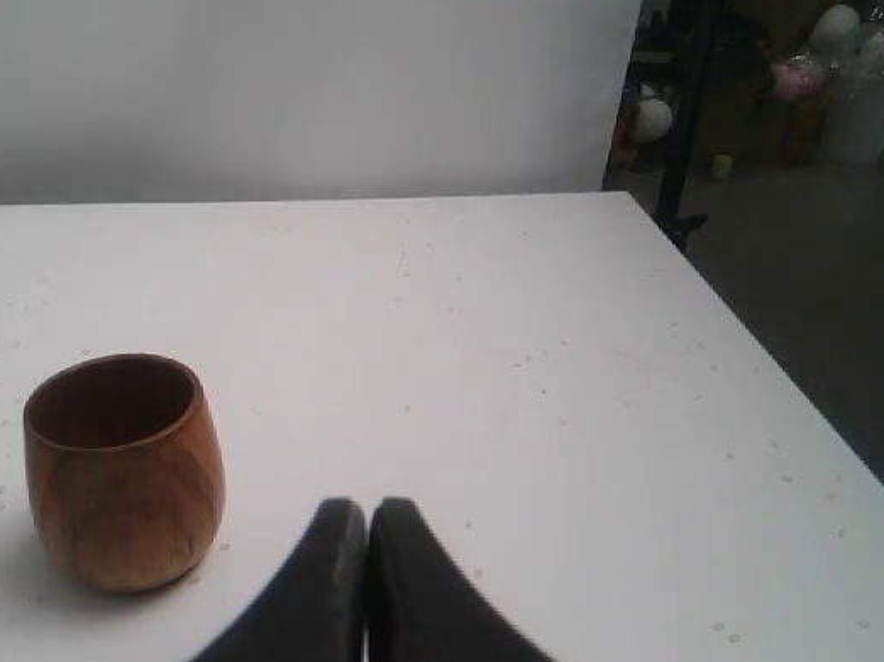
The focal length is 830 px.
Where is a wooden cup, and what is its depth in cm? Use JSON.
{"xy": [127, 476], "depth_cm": 31.0}
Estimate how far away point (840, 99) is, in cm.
234.2
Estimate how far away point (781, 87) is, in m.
2.304
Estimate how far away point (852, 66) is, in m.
2.289
